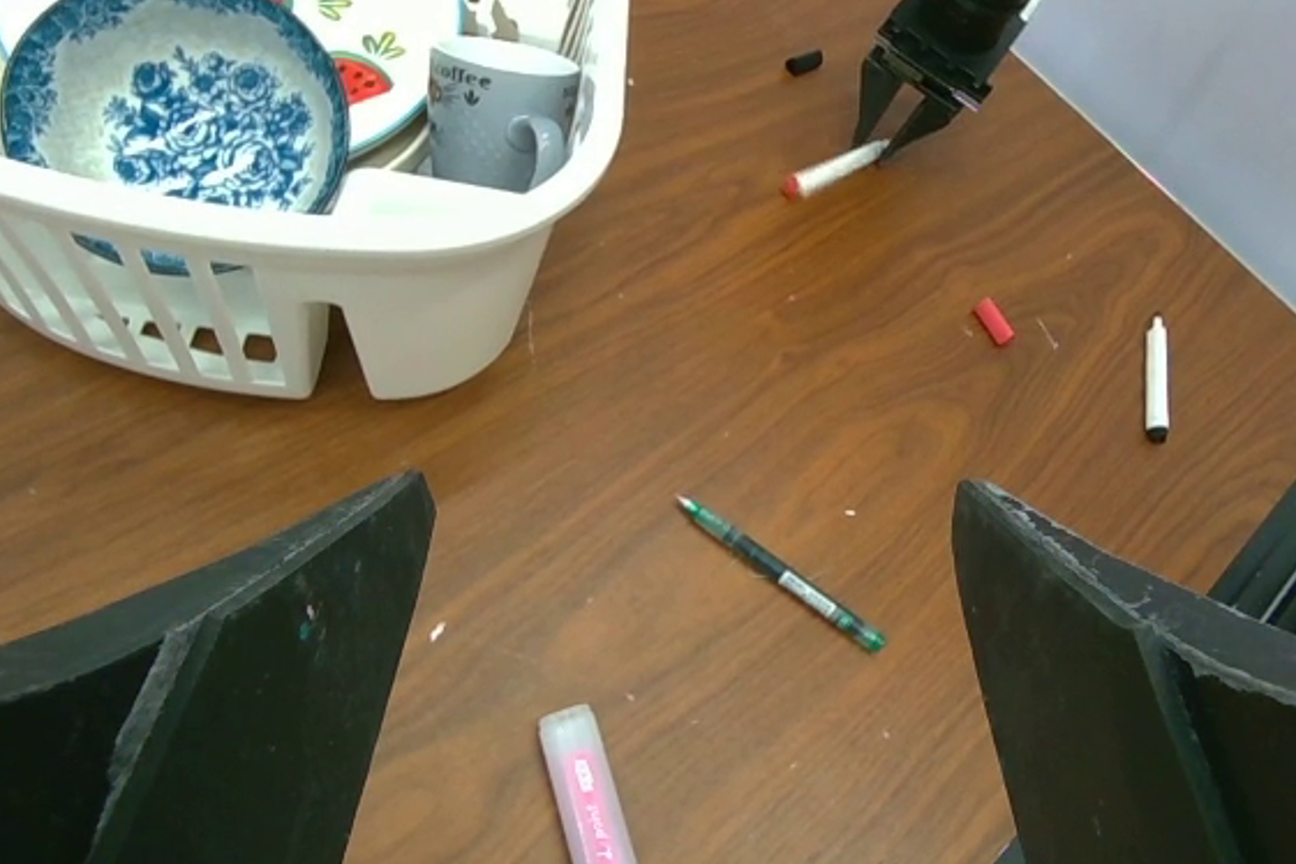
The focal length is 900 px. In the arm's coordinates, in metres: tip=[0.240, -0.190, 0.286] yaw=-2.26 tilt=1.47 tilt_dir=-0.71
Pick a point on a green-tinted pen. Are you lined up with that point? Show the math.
Green-tinted pen: pixel (705, 518)
Going straight down, the gripper lands at: (533, 796)
Error right in the picture ≈ 0.067 m
Error up in the picture ≈ 0.128 m
Picture right, in the arm's axes = (cos(yaw), sin(yaw)) = (cos(-2.26), sin(-2.26)) = (-0.636, -0.772)
Picture up, in the arm's axes = (-sin(yaw), cos(yaw)) = (0.772, -0.636)
Move = error right * picture right + error up * picture up = 0.067 * (-0.636, -0.772) + 0.128 * (0.772, -0.636) = (0.056, -0.133) m
New position = tip + move = (0.240, -0.190) + (0.056, -0.133) = (0.296, -0.323) m
Distance to move = sqrt(0.056^2 + (-0.133)^2) = 0.144 m
Lined up (within 0.02 m)? 0.144 >= 0.02, so no
